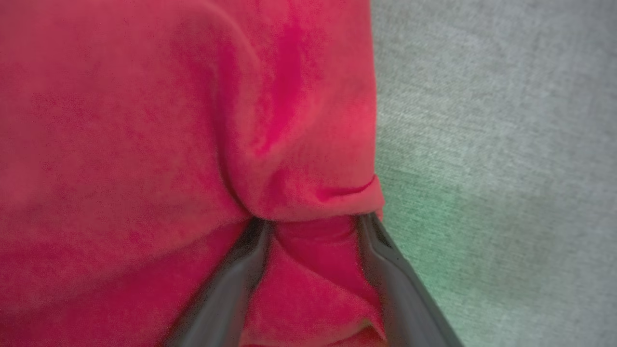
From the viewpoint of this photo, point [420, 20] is 8 centimeters away.
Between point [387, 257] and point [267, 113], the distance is 6 centimeters.
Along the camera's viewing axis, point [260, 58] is 7 centimeters out.
